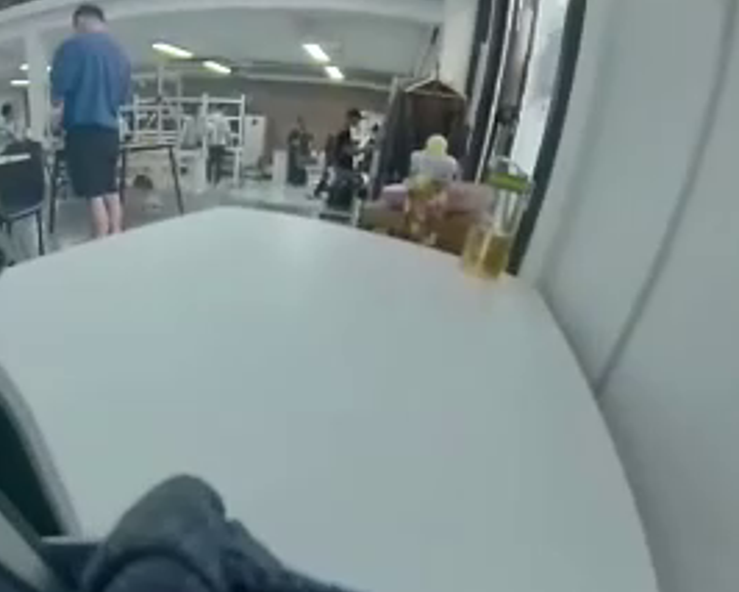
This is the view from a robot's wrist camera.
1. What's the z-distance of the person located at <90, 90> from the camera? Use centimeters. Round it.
201 centimetres
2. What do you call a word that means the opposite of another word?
A word that means the opposite of another is called an antonym.
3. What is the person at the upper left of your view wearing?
A blue top and dark shorts.
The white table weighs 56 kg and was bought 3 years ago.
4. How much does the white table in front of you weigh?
56 kg
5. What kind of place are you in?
I'm in a large indoor room that looks like a workshop or studio, with ceiling lights and people in the background.
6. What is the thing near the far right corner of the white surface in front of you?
It's a clear container with something yellowish in its lower part and a green top.
